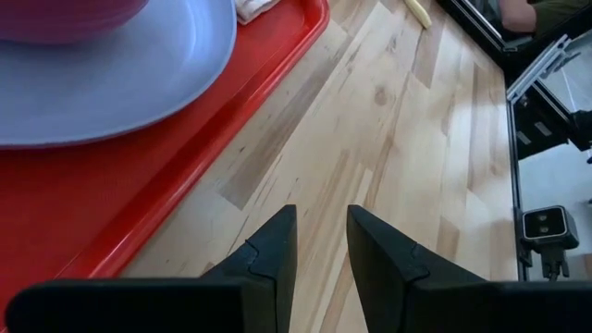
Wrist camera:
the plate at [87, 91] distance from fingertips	0.170 meters
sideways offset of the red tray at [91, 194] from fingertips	left by 0.125 meters
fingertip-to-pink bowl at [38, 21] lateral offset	left by 0.124 meters
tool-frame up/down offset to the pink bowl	up by 0.072 meters
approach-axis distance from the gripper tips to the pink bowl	0.047 meters
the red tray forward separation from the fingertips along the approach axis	0.052 meters
